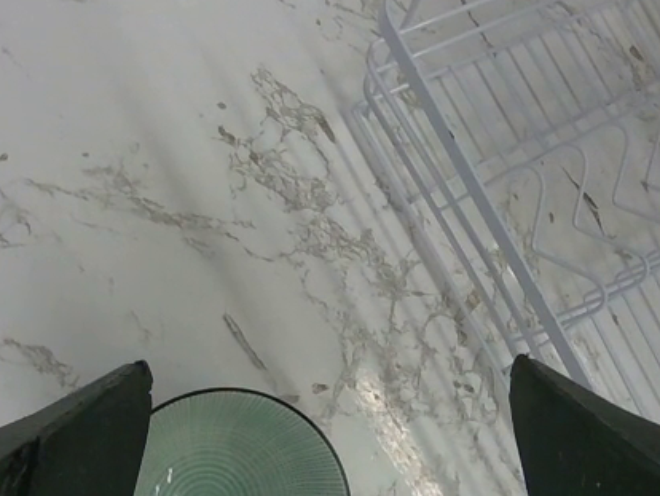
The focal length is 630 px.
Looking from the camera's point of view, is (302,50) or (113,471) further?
(302,50)

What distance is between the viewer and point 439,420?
1.156 feet

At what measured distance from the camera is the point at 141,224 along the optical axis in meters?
0.335

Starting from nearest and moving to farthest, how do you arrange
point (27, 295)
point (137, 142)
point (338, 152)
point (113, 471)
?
point (113, 471) → point (27, 295) → point (137, 142) → point (338, 152)

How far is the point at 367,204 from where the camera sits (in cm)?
37.4

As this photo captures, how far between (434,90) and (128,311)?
0.232 m

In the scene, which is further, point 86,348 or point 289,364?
point 289,364

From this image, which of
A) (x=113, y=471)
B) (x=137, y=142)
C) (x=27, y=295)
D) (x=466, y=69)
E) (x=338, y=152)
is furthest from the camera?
(x=466, y=69)

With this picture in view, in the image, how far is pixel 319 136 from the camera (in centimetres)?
37.6

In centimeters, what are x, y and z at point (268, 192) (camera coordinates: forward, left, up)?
(35.9, 3.5, 3.1)

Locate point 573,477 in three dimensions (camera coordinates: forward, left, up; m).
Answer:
(0.106, -0.043, -0.040)

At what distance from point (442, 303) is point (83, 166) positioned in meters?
0.214

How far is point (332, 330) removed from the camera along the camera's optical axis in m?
0.349

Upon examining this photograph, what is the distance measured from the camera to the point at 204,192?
349 millimetres

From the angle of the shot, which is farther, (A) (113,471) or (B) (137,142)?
(B) (137,142)

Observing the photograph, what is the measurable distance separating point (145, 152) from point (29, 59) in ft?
0.253

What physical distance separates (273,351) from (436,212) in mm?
132

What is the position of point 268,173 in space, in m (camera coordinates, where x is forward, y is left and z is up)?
(0.362, 0.035, 0.042)

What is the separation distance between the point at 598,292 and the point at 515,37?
181 millimetres

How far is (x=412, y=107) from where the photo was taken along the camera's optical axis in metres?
0.399

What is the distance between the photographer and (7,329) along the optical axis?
30.4cm

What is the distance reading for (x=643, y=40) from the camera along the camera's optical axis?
18.41 inches

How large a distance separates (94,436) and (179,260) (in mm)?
228
